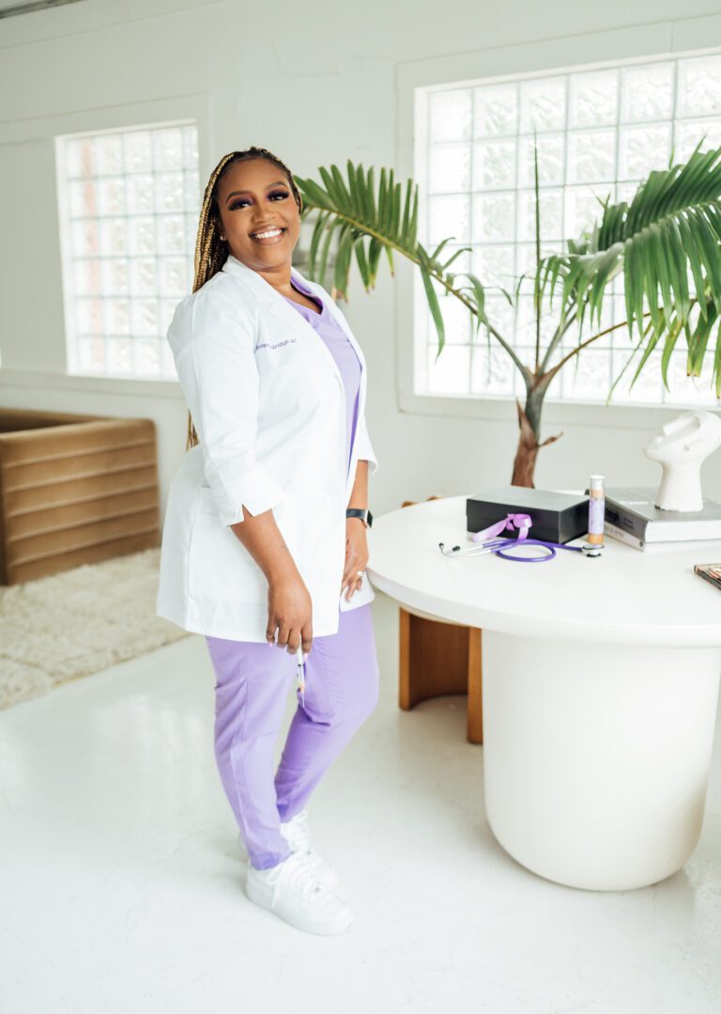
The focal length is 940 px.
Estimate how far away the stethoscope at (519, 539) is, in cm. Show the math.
Edges: (440, 543), (601, 556)
Real span ≈ 35.1 cm
Span in the image = √((601 − 440)² + (556 − 543)²) = 162 px
Depth = focal length × real span / span in the image = 940 × 35.1 / 162 = 203.7 cm
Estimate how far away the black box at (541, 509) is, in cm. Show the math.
Edges: (466, 507), (587, 521)
Real span ≈ 27.3 cm
Span in the image = √((587 − 466)² + (521 − 507)²) = 122 px
Depth = focal length × real span / span in the image = 940 × 27.3 / 122 = 210.3 cm
